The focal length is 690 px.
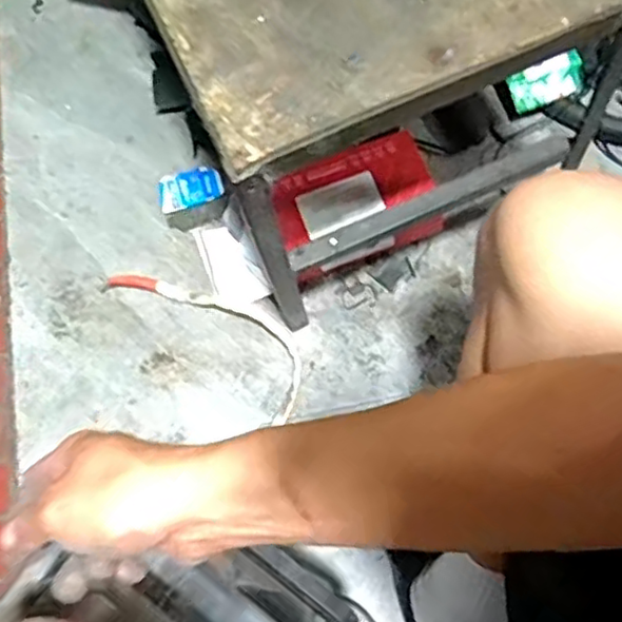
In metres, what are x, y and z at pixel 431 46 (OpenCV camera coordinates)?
(0.092, -0.196, 0.505)

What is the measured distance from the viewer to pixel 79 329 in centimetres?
84.8

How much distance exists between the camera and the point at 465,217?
2.789ft

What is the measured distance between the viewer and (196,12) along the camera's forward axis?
1.759ft

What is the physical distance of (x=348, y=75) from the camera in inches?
19.85

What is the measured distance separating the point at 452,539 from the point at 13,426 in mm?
624

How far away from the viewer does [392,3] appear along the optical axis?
52.2 centimetres

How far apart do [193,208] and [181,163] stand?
0.239ft

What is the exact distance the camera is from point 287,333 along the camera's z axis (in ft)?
2.616

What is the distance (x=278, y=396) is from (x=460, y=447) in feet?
1.623

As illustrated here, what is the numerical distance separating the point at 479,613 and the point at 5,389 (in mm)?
582

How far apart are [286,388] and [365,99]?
398mm

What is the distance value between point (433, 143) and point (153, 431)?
501 mm

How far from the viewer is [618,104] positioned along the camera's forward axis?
0.883 metres

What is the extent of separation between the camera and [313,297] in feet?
2.753

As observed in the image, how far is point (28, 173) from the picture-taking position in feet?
3.041

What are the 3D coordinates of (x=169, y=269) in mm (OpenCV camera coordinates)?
(-170, -51, 874)

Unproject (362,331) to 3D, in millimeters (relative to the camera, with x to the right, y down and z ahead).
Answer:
(65, 25, 821)
